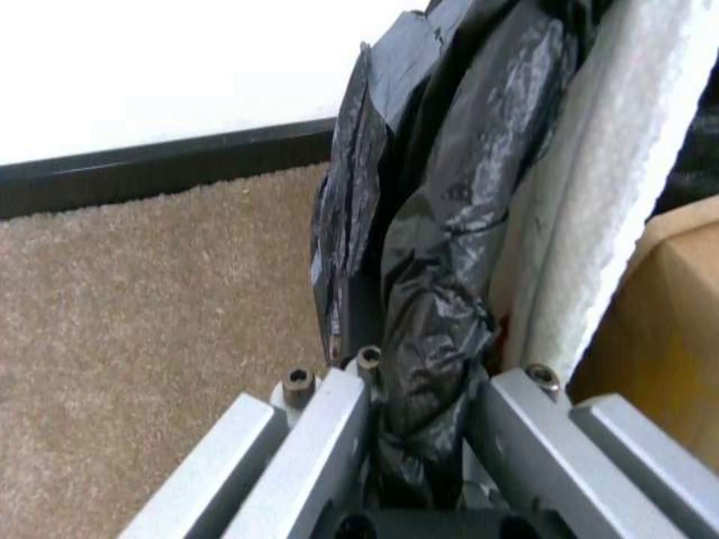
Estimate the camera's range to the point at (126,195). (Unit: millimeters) 336mm from the camera.
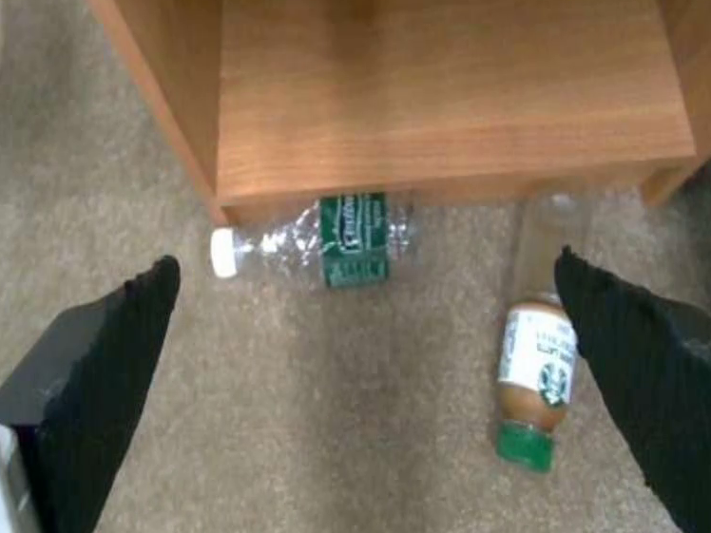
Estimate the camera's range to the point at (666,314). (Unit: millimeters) 95mm from the camera.
